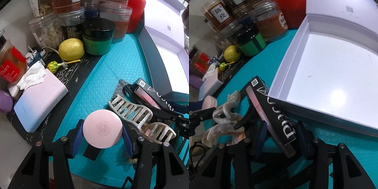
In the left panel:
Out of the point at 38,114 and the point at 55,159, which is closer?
the point at 55,159

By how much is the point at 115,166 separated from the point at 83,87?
17.4cm

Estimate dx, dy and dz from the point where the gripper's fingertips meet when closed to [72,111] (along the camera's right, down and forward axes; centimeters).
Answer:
(-5.1, -0.8, 3.5)

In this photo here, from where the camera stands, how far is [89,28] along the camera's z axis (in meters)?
0.142

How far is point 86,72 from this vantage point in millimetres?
193

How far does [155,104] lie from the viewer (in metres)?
0.149

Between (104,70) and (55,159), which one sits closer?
(55,159)

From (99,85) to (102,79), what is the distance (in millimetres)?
14

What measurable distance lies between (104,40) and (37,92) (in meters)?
0.168

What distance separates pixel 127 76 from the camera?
190 millimetres

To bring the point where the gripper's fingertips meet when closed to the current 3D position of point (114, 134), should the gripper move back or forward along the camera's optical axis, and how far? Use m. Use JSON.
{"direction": "back", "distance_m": 0.031}

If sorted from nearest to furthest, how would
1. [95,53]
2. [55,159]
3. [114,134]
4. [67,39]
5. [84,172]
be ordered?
[55,159] → [114,134] → [84,172] → [67,39] → [95,53]

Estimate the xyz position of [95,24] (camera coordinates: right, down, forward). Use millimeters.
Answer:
(-2, -147, 146)

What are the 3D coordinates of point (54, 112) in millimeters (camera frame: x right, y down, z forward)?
(-80, 35, 163)

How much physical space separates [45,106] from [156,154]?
0.558ft

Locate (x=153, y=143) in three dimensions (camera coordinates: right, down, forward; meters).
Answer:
(0.058, 0.048, 0.064)

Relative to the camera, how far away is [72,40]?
0.159m

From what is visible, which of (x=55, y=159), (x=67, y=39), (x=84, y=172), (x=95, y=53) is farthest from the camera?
(x=95, y=53)

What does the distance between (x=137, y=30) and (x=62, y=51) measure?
0.300m

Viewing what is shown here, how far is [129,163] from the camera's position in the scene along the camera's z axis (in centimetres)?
12.8

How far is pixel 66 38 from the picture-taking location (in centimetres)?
17.7

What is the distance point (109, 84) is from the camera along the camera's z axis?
0.182m

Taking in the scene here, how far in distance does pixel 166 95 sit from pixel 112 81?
0.125m

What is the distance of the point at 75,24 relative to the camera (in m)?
0.145

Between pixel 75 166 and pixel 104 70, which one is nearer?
pixel 75 166

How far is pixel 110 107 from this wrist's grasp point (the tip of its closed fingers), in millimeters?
33

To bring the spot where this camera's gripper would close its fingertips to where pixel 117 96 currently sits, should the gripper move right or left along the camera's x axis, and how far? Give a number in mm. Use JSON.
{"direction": "right", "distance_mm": 32}
